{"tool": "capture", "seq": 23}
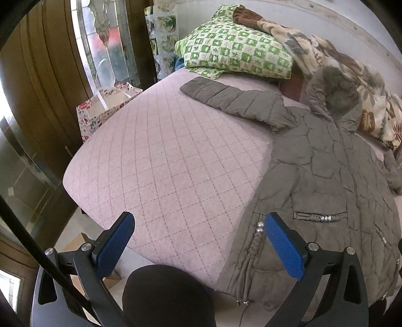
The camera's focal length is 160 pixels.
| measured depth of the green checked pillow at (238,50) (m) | 0.495 |
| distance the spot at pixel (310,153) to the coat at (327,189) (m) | 0.101 |
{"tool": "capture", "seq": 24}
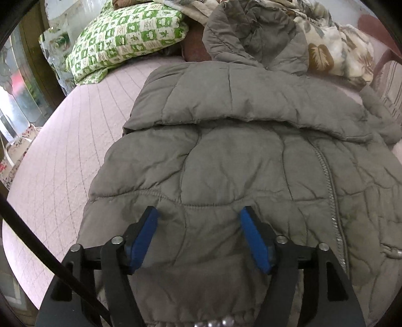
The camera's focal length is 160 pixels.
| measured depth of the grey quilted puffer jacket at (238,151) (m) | 0.148 |
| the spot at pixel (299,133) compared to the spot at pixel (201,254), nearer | spot at pixel (201,254) |
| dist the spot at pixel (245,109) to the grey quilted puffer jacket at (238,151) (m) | 0.051 |
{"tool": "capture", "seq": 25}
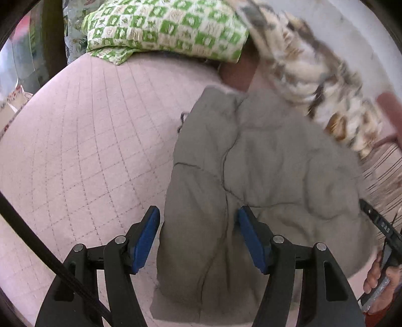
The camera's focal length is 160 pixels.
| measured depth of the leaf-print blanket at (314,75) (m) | 0.340 |
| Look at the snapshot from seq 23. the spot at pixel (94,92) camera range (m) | 0.624 |
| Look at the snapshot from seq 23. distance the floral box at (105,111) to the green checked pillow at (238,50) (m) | 0.574 |
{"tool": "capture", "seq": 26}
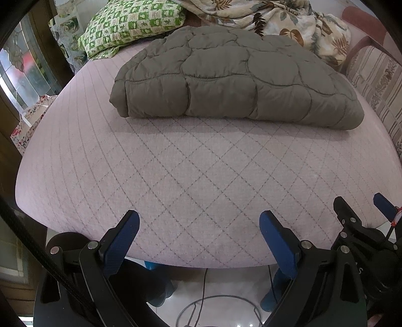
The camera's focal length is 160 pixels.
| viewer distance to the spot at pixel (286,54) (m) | 0.214 |
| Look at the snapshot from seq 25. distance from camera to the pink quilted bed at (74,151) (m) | 0.175 |
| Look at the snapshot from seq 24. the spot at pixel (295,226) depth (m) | 0.099 |
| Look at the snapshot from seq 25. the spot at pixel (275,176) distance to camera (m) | 0.135 |
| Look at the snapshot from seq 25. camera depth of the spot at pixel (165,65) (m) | 0.355 |
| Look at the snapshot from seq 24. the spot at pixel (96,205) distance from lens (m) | 0.120 |
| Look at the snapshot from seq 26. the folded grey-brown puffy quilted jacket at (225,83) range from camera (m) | 0.190 |
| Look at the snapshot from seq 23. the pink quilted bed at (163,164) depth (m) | 0.326 |
